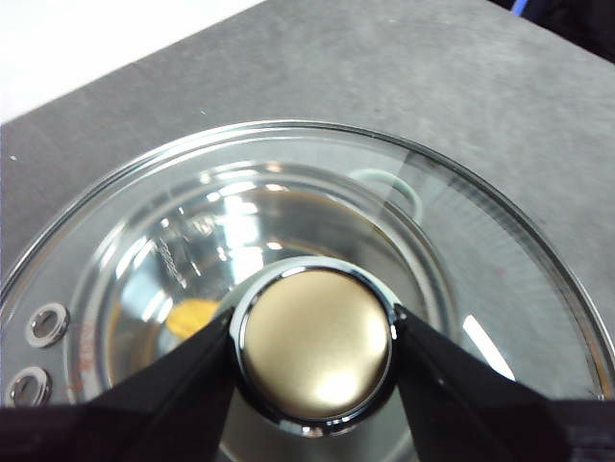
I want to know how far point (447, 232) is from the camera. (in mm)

It's 219 millimeters away.

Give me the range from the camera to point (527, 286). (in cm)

Close to 20.6 centimeters.

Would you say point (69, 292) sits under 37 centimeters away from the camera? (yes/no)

Yes

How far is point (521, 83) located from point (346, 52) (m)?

Just about 0.263 meters.

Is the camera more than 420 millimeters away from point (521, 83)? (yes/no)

Yes

